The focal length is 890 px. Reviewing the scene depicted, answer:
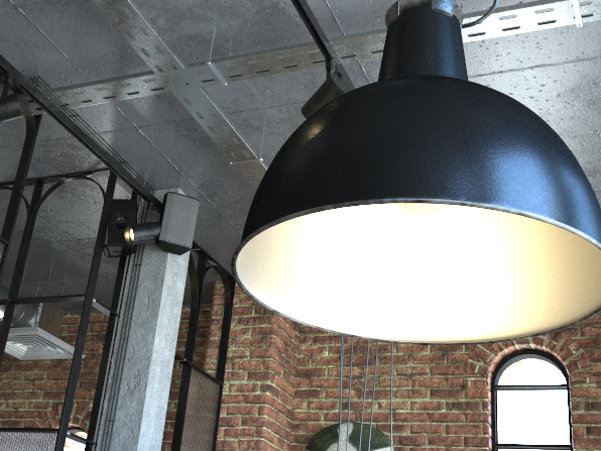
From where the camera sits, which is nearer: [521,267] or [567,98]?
[521,267]

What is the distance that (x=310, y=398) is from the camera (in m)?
5.24

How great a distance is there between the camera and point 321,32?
9.40 ft

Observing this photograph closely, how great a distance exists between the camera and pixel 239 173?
411cm

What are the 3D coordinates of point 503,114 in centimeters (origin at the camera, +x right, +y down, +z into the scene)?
(26, -14, 114)

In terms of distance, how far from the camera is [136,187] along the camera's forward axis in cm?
395

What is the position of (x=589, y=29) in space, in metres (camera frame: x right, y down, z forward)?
(0.95, -0.65, 3.01)

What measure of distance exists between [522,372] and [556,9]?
275 centimetres

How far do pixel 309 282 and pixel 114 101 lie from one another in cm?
210

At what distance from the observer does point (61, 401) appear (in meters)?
5.87

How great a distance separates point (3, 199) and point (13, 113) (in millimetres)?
1590

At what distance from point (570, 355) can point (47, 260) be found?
303 centimetres

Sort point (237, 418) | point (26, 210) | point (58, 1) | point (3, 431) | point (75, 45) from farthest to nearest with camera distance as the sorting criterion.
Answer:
point (237, 418) > point (26, 210) > point (3, 431) > point (75, 45) > point (58, 1)

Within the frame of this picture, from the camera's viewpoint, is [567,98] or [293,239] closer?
[293,239]

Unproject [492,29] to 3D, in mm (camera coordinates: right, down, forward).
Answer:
(599, -615, 2823)

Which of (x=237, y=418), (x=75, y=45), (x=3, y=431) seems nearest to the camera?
(x=75, y=45)

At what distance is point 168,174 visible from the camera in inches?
164

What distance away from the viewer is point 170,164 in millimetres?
4091

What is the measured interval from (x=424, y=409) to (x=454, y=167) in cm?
409

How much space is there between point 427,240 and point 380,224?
3.2 inches

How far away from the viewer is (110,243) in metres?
4.10

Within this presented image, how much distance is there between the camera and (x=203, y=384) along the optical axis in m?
4.87

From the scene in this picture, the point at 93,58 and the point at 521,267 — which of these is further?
the point at 93,58
